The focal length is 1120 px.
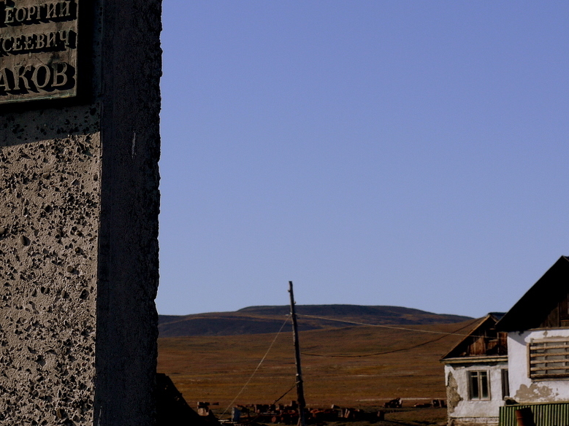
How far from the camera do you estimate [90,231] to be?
3276mm

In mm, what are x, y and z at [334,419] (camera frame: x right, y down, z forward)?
(2393, 9673, 52993)

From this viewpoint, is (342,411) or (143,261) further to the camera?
(342,411)

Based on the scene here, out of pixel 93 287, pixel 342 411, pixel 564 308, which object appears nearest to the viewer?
pixel 93 287

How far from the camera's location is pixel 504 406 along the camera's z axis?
128 ft

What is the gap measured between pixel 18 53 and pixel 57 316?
82cm

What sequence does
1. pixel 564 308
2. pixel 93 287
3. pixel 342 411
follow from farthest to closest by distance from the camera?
pixel 342 411 → pixel 564 308 → pixel 93 287

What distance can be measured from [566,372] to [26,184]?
3712cm

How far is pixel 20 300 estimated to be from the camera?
335cm

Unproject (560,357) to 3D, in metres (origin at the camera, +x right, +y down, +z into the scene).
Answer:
(9.64, 5.04, 38.79)

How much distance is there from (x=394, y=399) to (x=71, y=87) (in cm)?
7619

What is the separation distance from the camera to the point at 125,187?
11.3 feet

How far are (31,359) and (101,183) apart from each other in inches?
21.7

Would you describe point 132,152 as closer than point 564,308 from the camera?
Yes

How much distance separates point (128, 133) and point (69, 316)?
0.60 metres

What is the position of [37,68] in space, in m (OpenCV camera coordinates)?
(-0.74, -0.44, 3.40)

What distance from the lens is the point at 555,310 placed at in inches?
1540

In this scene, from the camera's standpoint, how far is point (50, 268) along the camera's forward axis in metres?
3.32

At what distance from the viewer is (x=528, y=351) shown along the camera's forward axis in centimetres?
3954

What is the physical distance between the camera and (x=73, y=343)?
3.28 metres

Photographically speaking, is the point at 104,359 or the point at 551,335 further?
the point at 551,335

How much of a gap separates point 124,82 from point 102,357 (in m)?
0.84

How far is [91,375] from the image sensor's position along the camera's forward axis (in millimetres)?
3242
